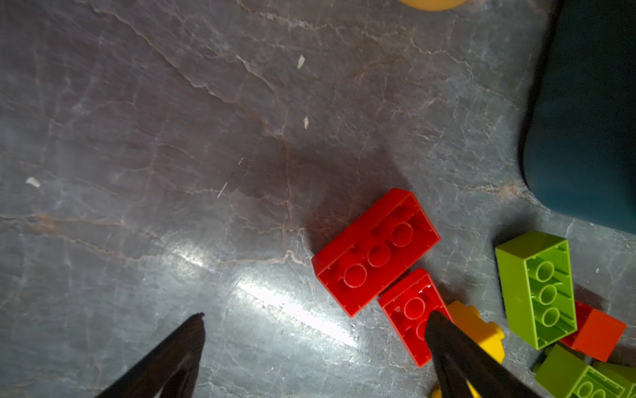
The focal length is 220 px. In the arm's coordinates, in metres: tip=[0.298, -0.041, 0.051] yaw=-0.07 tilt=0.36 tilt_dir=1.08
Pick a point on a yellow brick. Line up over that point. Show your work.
Yellow brick: pixel (478, 327)
Where the gripper would land: (302, 275)
Offset right in the picture ≈ 0.103 m
Offset up in the picture ≈ -0.029 m
Picture right, in the arm's axes = (cos(yaw), sin(yaw)) = (cos(-0.07), sin(-0.07)) = (0.998, -0.070)
Picture up, in the arm's axes = (-sin(yaw), cos(yaw)) = (0.070, 0.998)
Move = offset right · picture right + offset up · picture up = 0.103 · (0.998, -0.070) + (-0.029) · (0.070, 0.998) = (0.101, -0.036) m
Goal = tip + move = (0.298, -0.041) + (0.101, -0.036) = (0.399, -0.077) m
Length of the move = √(0.101² + (-0.036)²) = 0.107 m
Lined up before the move (within 0.02 m)? 0.107 ≥ 0.02, so no
